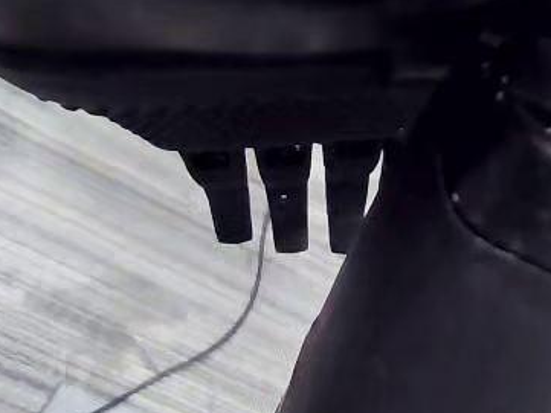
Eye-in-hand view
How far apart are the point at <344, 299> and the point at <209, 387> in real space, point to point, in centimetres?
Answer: 60.4
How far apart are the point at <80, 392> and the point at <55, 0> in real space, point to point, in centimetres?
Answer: 61.5
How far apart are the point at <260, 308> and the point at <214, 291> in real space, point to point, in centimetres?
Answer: 7.6
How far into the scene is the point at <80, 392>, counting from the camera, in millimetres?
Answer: 574
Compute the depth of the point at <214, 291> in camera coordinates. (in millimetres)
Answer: 708
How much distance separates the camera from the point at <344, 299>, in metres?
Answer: 0.079
